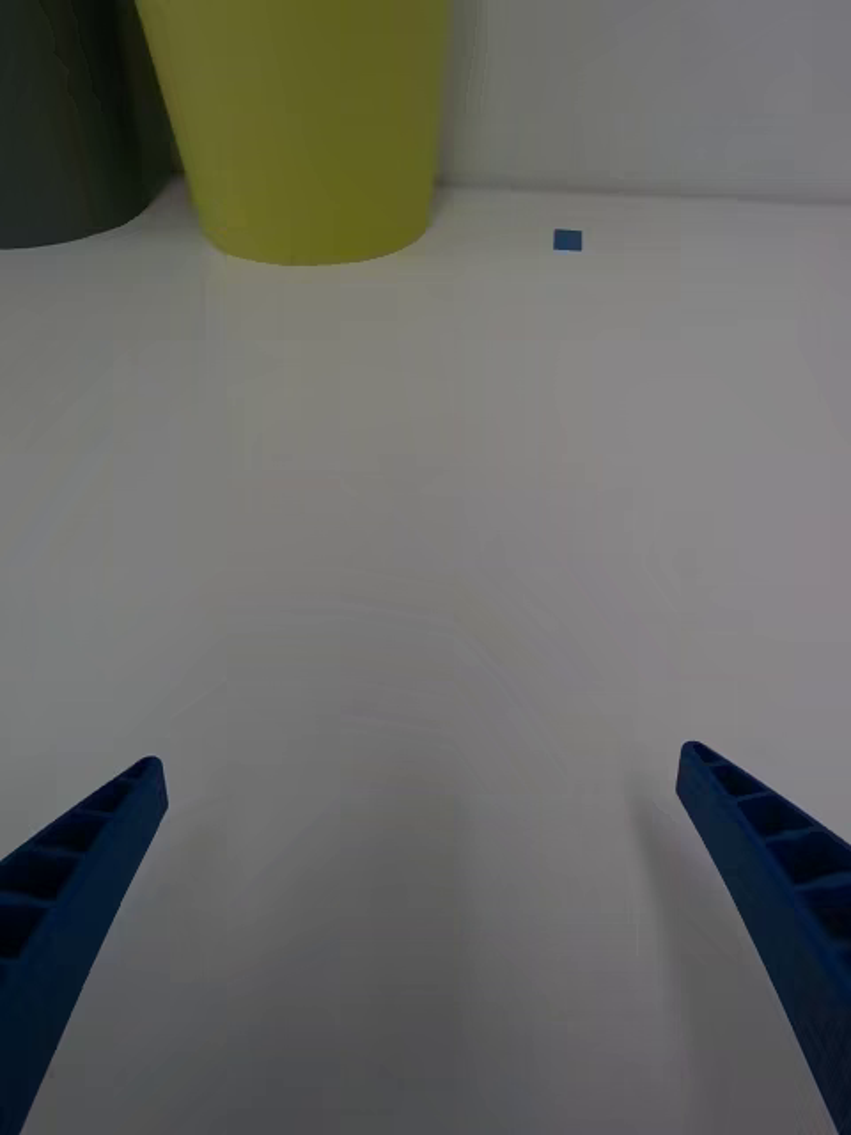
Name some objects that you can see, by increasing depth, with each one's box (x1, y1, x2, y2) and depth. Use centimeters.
1. yellow bucket: [138, 0, 449, 264]; 37.5 cm
2. small blue square: [553, 229, 583, 252]; 46.6 cm

